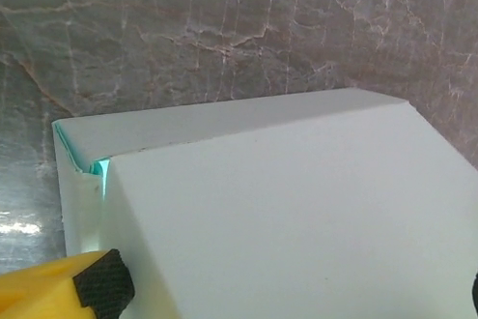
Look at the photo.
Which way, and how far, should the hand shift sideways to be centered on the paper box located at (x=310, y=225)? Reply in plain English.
0.3 cm to the right, approximately.
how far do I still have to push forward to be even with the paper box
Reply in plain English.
It's 1.7 cm.
